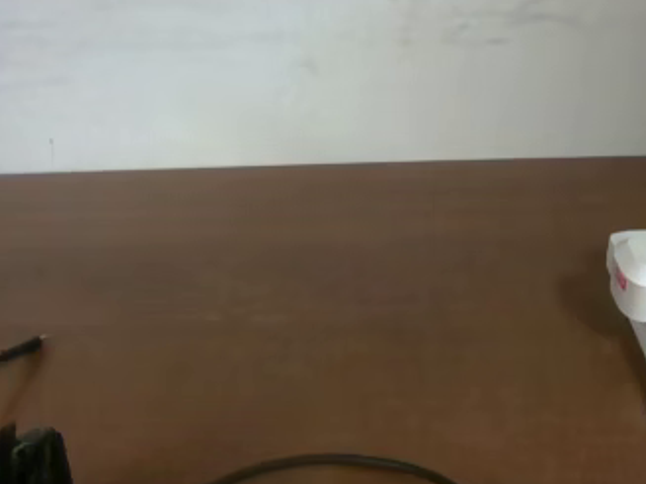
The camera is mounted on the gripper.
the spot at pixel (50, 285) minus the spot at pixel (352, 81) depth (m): -0.104
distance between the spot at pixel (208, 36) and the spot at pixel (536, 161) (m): 0.326
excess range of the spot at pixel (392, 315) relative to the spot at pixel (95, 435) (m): 0.064
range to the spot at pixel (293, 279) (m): 0.459
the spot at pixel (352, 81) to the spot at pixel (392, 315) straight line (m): 0.264
